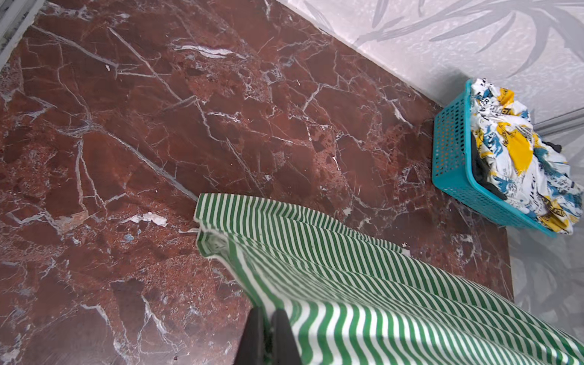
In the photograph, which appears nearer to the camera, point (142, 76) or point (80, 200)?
point (80, 200)

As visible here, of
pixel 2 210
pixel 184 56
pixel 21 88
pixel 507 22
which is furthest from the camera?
pixel 507 22

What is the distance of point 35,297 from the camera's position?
260mm

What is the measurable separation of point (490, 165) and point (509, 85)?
27.9 cm

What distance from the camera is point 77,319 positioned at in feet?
0.899

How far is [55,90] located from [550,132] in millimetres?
1155

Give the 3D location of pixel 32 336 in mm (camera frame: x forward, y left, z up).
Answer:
(254, 281, -156)

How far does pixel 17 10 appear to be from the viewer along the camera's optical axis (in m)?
0.311

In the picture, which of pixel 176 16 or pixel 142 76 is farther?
pixel 176 16

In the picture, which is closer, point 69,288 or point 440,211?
point 69,288

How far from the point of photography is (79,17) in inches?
13.34

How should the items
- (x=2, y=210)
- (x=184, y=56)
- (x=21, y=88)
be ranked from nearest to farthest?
(x=2, y=210) < (x=21, y=88) < (x=184, y=56)

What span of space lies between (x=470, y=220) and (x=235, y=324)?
25.04 inches

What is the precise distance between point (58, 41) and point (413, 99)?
732 mm

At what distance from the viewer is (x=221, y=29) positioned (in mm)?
450

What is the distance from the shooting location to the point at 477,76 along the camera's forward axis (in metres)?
0.687

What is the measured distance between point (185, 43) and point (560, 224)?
87.3 cm

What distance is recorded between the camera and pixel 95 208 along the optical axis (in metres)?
0.303

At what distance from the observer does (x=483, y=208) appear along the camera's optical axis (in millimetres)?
666

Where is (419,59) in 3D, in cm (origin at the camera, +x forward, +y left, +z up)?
(66.3, -31.8, 28.9)

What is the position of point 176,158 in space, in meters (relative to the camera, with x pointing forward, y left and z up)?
(0.365, 0.174, 0.034)

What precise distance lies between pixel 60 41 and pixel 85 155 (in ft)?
0.513

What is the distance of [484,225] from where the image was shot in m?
0.717
